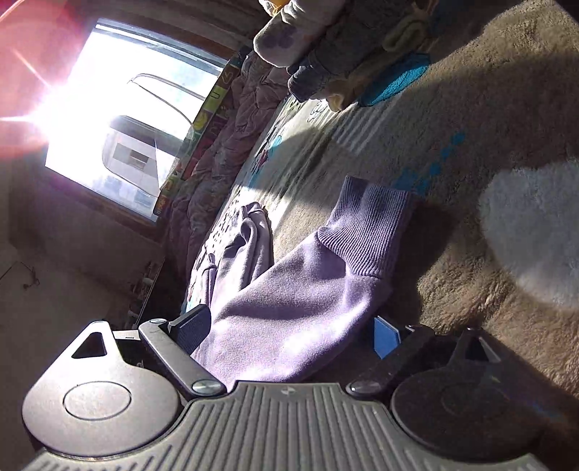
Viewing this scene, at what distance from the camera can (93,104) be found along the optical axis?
4.716ft

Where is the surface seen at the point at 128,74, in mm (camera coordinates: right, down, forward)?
(-1127, -1206, 1395)

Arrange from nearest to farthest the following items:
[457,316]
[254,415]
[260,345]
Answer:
[254,415]
[457,316]
[260,345]

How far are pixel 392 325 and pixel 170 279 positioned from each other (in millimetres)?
2143

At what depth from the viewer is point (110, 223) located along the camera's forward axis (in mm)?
1838

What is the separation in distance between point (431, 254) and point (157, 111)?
1.909 metres

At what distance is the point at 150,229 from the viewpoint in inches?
75.01

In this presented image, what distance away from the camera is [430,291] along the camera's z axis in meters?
0.109

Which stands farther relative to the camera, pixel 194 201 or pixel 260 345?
pixel 194 201

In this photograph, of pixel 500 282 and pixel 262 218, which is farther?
pixel 262 218

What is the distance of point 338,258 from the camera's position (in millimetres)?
149

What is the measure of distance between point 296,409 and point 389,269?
97 mm

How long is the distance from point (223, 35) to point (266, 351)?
1.839 m

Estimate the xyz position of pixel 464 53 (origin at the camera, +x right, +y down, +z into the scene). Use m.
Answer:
(0.133, -0.142, 0.130)

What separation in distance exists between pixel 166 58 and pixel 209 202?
1.107m

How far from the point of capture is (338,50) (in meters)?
0.246

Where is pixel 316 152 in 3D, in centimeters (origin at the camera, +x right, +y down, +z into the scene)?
(3.7, -11.6, 32.8)

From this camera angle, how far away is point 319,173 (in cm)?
29.3

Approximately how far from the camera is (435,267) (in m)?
0.112

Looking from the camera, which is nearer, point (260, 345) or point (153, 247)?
point (260, 345)

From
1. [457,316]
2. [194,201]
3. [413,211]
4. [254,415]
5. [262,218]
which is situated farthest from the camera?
[194,201]

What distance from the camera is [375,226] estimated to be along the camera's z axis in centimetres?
14.1

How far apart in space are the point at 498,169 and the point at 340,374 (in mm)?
123
